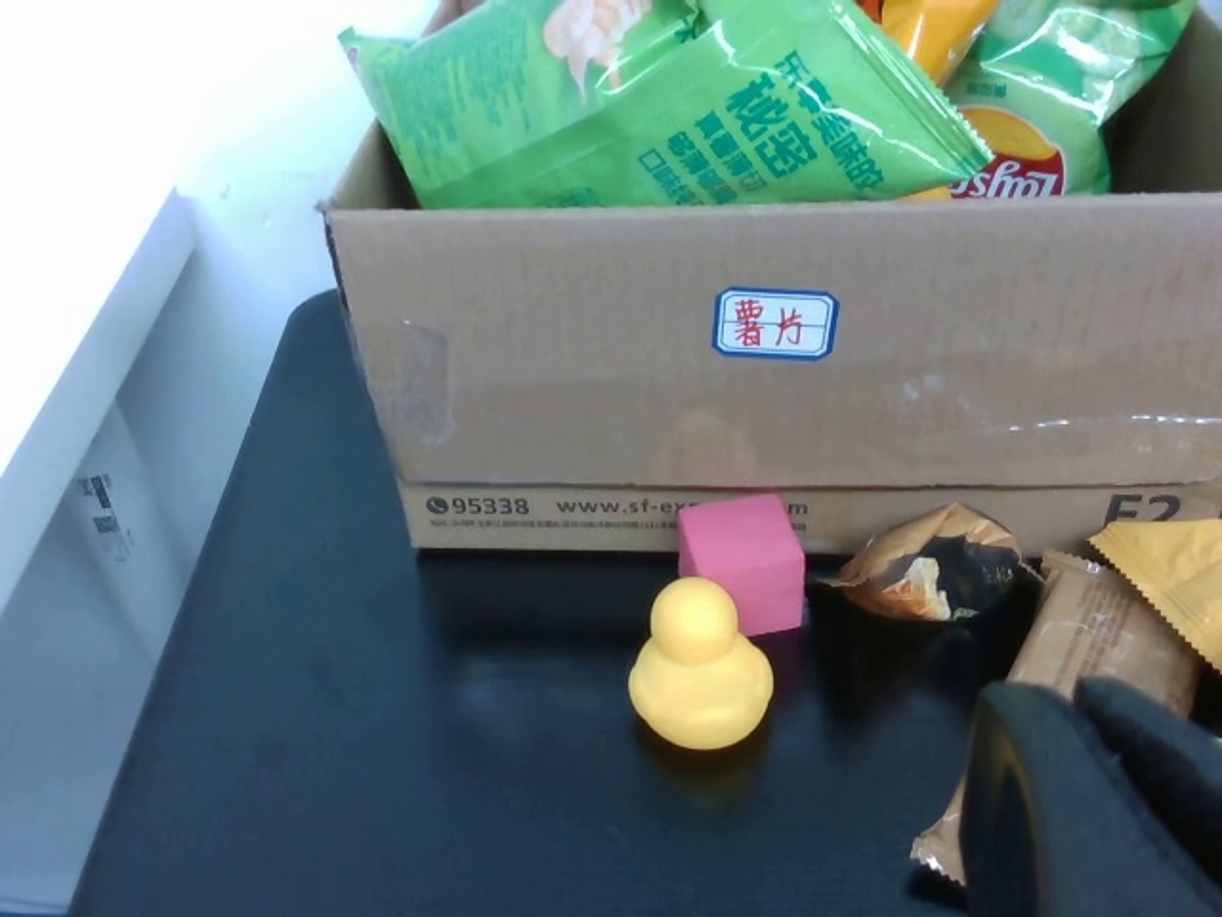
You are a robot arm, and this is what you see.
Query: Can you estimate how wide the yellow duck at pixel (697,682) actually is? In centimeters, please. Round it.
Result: 4 centimeters
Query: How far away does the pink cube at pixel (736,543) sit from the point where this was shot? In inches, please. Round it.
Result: 15 inches
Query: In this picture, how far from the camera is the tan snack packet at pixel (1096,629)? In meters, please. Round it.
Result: 0.37 meters
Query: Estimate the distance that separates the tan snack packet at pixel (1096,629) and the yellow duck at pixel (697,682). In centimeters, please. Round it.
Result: 13 centimeters
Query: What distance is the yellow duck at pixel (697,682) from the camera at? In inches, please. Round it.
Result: 14 inches
